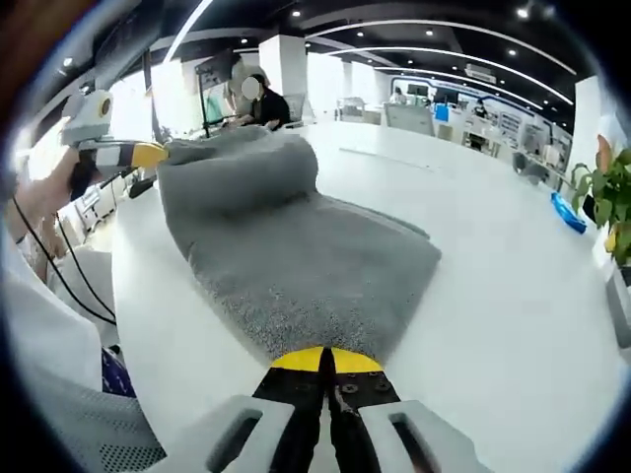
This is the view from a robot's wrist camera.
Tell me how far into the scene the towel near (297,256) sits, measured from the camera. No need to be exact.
roughly 7 inches
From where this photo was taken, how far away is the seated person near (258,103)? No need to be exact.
roughly 63 inches
